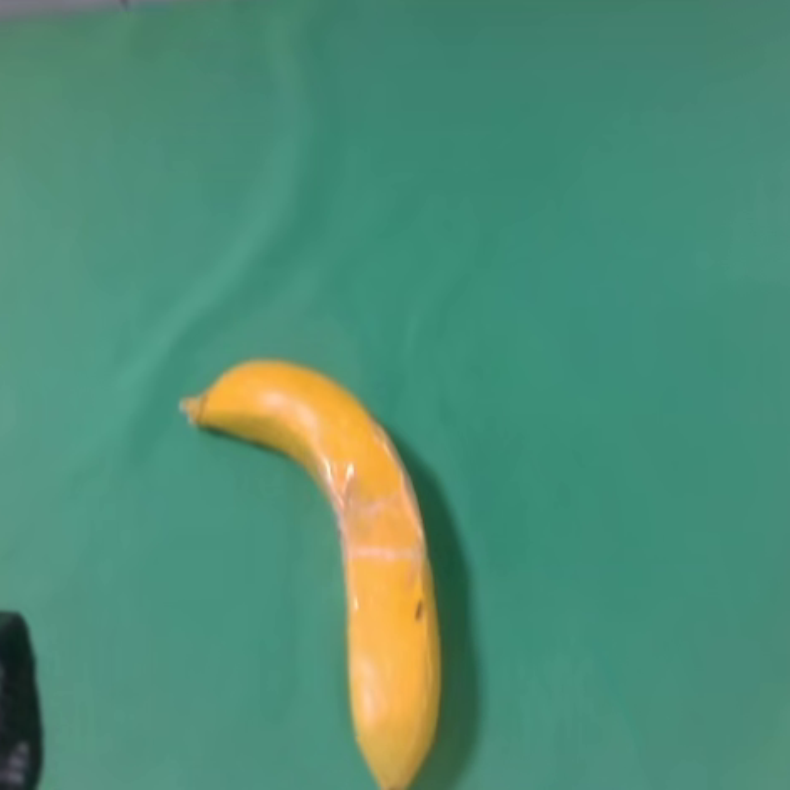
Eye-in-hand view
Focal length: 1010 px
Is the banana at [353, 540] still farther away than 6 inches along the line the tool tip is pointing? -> Yep
